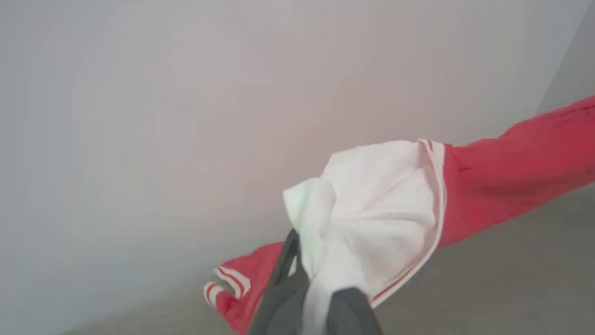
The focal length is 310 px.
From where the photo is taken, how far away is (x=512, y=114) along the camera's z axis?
42.3 cm

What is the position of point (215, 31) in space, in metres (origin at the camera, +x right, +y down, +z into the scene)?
(-0.072, -0.120, 0.287)

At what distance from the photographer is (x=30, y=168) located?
13.02 inches

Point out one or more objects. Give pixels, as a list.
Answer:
- bunched white sleeve [376, 210]
- garment [548, 154]

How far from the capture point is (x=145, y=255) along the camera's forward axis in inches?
17.26

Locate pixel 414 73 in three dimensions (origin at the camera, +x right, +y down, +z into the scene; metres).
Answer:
(0.134, -0.108, 0.355)

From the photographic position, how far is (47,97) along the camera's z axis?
293 mm

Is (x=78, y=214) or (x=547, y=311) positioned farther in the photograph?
(x=78, y=214)

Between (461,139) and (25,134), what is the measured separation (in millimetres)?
510

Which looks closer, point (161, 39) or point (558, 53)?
point (161, 39)

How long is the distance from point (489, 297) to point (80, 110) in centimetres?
42.5

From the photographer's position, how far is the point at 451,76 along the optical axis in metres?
0.368

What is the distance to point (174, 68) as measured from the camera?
30.0 centimetres

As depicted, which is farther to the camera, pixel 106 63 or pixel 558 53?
pixel 558 53

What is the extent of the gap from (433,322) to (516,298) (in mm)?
88

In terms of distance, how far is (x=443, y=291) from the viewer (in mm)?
285

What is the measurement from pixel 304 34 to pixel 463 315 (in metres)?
0.297

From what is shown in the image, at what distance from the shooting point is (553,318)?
0.819 ft
